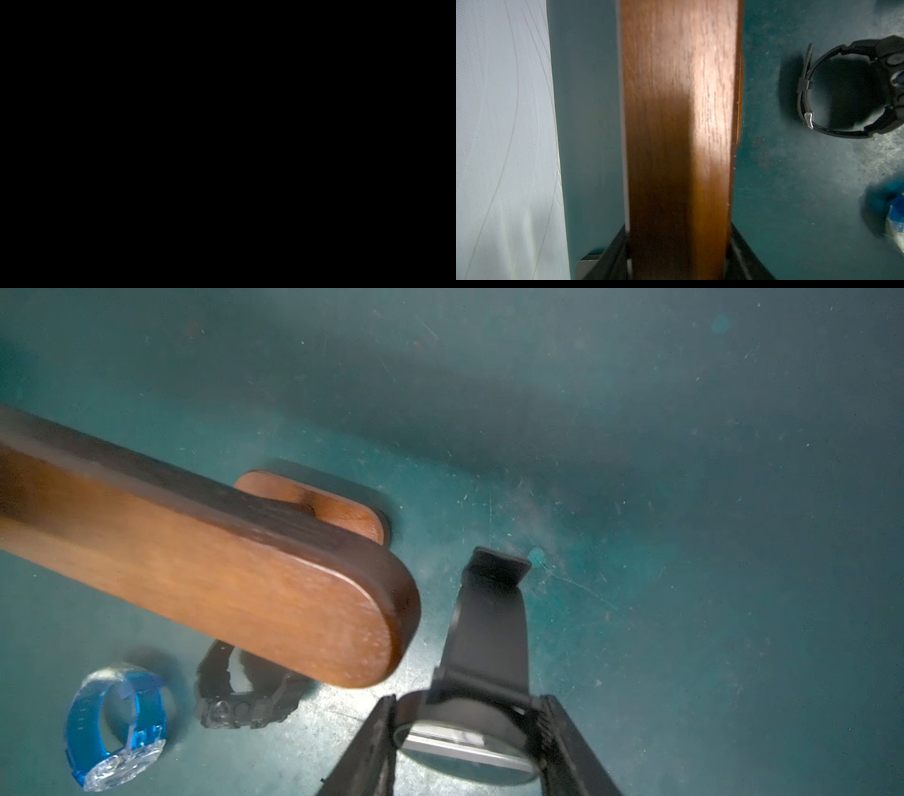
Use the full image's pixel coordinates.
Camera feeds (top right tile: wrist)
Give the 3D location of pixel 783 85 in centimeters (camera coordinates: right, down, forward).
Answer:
(11.2, -5.0, 16.6)

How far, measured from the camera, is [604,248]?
0.341 metres

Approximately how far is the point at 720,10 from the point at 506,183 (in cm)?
46.0

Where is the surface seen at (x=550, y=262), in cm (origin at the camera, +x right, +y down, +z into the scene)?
(-30.1, 28.3, 37.3)

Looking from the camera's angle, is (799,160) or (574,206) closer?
(799,160)

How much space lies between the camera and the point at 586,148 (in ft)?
1.080

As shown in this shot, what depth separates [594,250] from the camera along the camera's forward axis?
14.12 inches

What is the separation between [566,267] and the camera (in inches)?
15.92

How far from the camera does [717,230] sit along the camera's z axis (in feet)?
0.217

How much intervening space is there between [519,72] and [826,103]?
0.516 metres

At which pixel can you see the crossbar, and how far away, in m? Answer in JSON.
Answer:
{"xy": [679, 121], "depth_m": 0.059}

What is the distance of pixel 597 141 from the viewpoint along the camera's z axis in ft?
1.015

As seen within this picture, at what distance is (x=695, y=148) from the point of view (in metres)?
0.061

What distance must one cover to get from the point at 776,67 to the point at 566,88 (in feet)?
1.242

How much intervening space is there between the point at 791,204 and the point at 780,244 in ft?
0.161

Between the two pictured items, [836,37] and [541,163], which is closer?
[836,37]

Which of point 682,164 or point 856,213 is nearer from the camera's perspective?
point 682,164

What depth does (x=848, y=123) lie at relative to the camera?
146 mm
